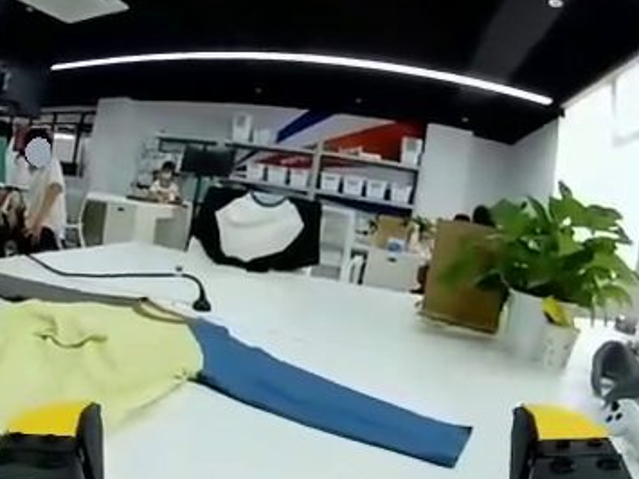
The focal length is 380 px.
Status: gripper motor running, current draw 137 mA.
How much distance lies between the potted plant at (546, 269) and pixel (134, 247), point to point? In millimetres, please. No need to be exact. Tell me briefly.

Roughly 1195 millimeters in a straight line.

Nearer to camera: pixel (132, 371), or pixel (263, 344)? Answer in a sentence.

That would be pixel (132, 371).

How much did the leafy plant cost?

Can't tell from the photo.

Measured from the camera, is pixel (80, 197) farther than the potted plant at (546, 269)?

yes

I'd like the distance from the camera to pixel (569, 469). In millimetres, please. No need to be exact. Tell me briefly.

63 millimeters or so.

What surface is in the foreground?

It is a smooth white tabletop.

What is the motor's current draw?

The motor's current draw is 137 mA.

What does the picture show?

A bright room with a long-sleeved yellow and blue garment lying on a white table, a green plant to the right, and people and shelves in the background.

